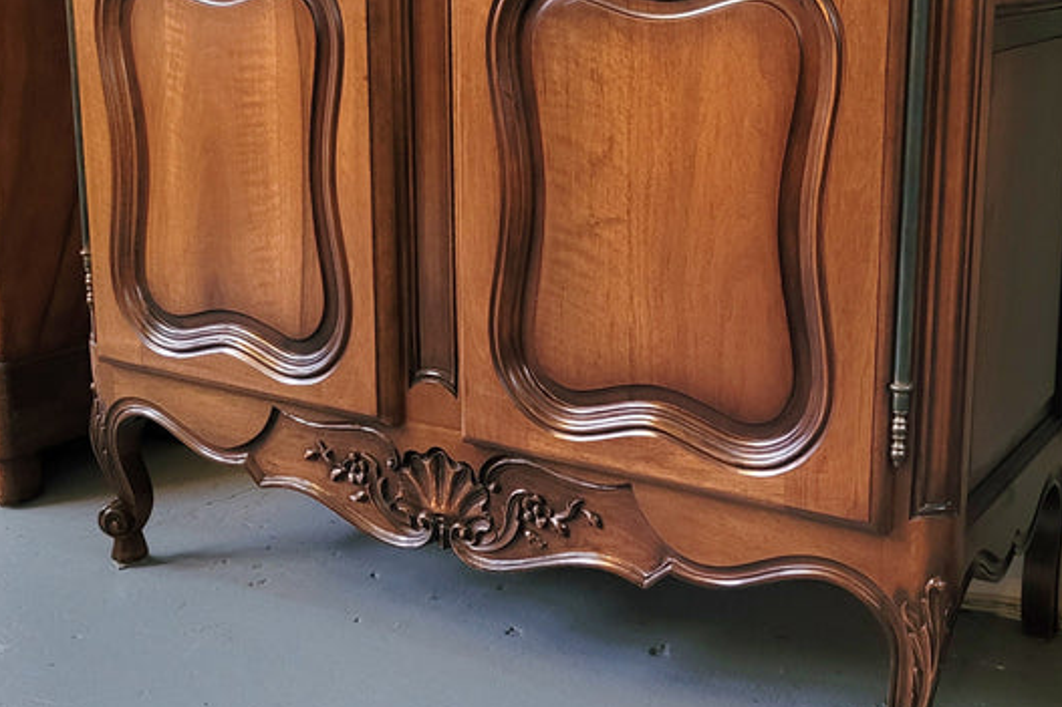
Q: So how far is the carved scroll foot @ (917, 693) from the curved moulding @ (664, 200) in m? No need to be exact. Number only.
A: 0.6
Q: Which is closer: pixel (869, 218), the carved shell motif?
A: pixel (869, 218)
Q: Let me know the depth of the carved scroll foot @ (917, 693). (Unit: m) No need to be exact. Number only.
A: 2.1
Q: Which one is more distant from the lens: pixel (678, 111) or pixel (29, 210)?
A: pixel (29, 210)
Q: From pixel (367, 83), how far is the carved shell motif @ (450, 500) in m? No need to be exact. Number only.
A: 0.5
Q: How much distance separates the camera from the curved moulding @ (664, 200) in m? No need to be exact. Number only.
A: 2.2
